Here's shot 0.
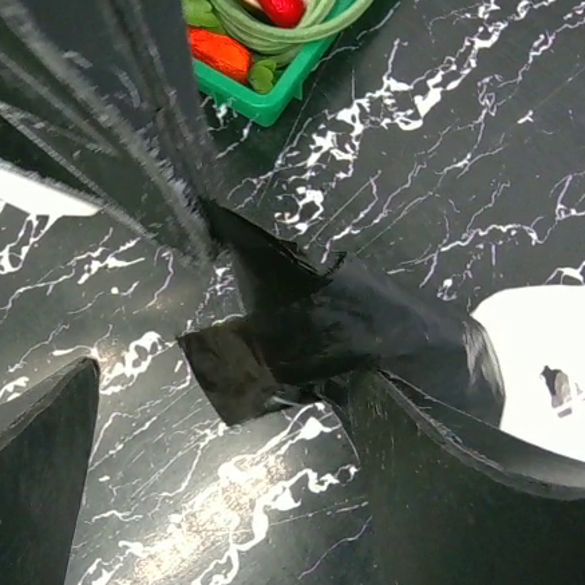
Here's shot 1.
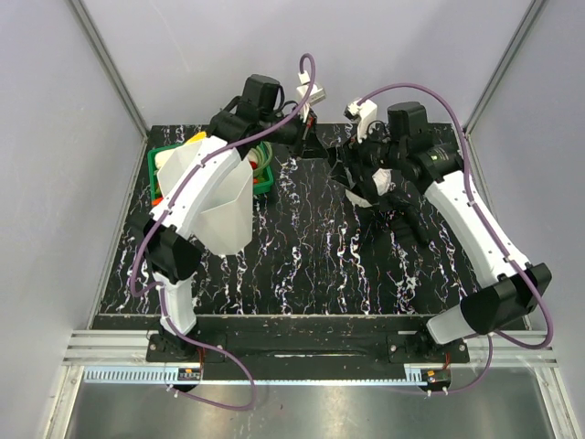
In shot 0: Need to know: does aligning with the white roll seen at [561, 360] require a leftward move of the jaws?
no

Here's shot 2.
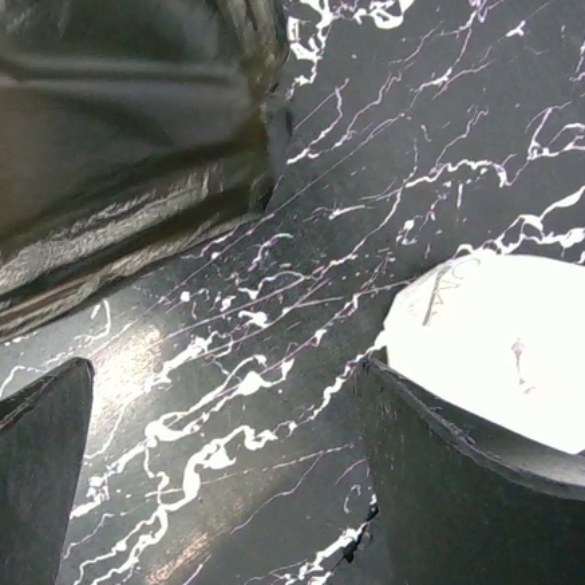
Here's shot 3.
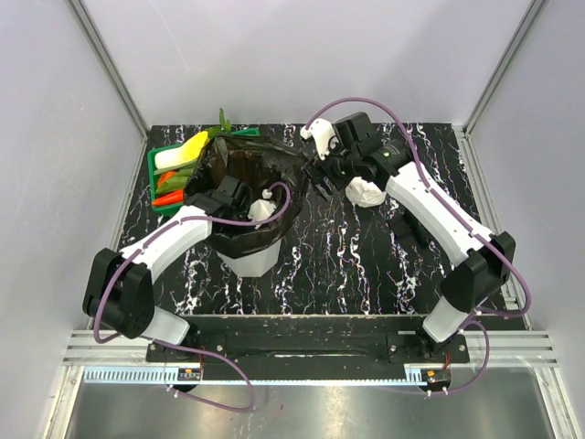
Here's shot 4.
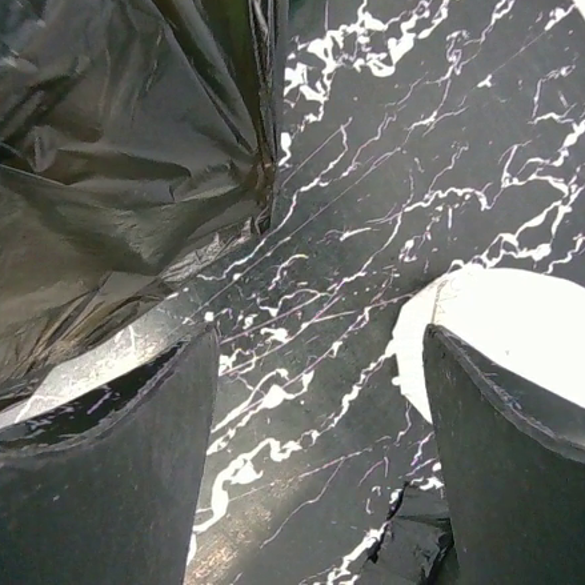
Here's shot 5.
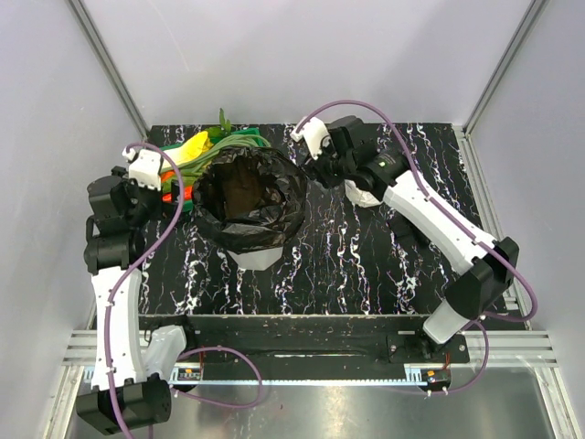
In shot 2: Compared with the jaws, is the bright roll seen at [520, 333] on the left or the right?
right

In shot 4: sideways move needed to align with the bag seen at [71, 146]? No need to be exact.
left: 60mm

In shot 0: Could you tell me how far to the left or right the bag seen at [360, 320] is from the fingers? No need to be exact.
right: 31mm

